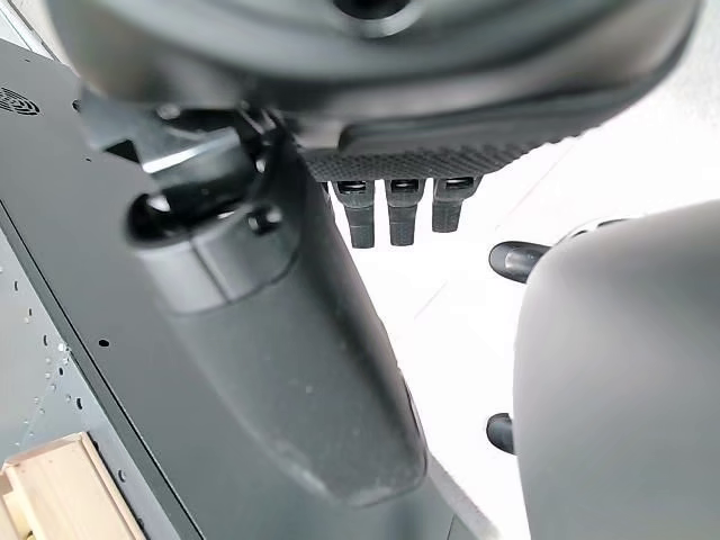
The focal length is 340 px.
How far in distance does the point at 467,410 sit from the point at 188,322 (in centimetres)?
60.9

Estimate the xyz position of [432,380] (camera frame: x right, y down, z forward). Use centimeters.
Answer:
(13.3, 18.1, 61.2)

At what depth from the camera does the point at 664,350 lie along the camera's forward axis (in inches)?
3.97

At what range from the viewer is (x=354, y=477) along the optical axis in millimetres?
86

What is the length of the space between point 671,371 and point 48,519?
15.35 inches

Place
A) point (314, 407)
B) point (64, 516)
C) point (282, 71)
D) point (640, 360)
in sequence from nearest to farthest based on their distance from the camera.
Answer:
point (282, 71) → point (314, 407) → point (640, 360) → point (64, 516)

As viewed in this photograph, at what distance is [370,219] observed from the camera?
0.527 ft

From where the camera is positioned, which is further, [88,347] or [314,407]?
[88,347]

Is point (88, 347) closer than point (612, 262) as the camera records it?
No

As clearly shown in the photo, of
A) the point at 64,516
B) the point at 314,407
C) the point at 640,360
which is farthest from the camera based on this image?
the point at 64,516

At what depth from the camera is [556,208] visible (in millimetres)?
527

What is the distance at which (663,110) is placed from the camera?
47.4 centimetres

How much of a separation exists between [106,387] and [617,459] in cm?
35.9

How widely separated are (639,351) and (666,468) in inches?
1.30

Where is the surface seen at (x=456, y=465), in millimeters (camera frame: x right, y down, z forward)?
(170, 323, 594)

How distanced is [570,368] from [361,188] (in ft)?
0.324

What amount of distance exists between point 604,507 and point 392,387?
7.5 cm

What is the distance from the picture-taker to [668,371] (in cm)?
9.7

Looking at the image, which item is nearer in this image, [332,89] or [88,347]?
[332,89]

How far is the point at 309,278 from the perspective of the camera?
6.2cm

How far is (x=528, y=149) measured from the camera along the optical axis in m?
0.069

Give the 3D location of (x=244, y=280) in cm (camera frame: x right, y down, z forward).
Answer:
(-1.9, 0.0, 5.6)

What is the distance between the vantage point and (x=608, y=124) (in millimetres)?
502
